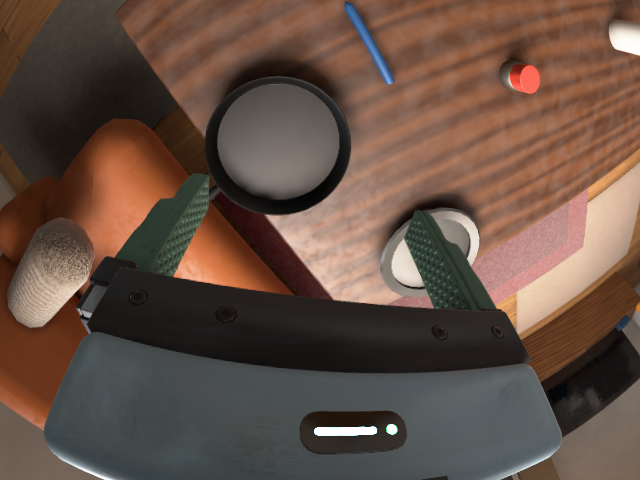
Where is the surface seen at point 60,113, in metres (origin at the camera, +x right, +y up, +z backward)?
(-1.299, 0.633, -0.952)

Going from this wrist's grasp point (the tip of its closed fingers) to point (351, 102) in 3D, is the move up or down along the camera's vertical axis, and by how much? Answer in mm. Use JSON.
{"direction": "up", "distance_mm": 204}

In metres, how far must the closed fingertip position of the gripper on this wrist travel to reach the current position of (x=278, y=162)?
0.348

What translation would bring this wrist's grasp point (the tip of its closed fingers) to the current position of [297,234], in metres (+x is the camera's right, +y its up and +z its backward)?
(-0.040, -0.006, -0.412)

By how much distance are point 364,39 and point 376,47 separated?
2.2 centimetres

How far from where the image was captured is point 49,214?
76.1cm

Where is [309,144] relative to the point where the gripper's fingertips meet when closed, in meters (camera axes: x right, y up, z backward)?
(-0.014, 0.140, -0.310)

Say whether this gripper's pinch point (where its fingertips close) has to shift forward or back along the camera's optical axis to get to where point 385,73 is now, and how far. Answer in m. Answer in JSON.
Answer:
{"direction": "forward", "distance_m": 0.242}

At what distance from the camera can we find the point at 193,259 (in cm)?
92.7

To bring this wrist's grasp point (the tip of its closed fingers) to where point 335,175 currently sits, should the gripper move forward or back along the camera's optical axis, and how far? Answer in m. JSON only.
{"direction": "forward", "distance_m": 0.327}

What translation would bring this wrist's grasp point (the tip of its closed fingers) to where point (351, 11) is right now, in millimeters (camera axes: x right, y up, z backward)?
(50, 318, -184)

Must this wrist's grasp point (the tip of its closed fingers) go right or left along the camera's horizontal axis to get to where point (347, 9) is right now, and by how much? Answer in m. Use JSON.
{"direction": "right", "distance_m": 0.044}

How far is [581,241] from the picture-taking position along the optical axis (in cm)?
177.9

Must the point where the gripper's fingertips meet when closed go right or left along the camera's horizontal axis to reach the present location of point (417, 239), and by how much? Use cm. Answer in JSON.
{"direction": "right", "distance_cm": 5.5}

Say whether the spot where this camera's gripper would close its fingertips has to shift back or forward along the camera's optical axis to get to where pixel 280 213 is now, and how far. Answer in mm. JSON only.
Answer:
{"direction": "forward", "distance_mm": 342}

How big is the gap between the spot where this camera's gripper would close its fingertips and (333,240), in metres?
0.430

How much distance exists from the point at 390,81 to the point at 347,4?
14.0 centimetres

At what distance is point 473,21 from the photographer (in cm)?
35.2

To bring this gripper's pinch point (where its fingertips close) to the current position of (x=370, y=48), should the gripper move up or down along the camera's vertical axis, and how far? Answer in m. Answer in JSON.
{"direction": "up", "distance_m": 0.272}
